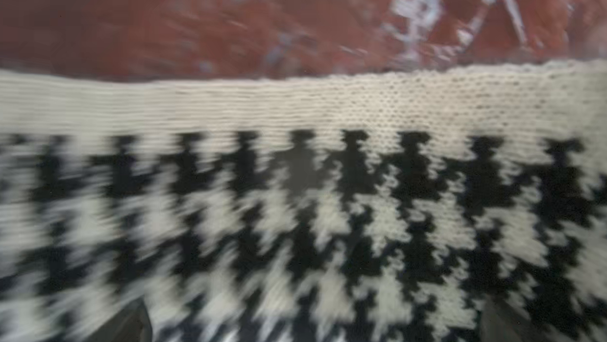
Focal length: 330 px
Guess how far the scarf at pixel 356,246 is from the lens. Give it in centimeters. Answer in a sentence.
As far as I can tell, the scarf at pixel 356,246 is 12.1 cm from the camera.
For alignment with the scarf at pixel 356,246, is a rightward move of the end effector required?
Yes.
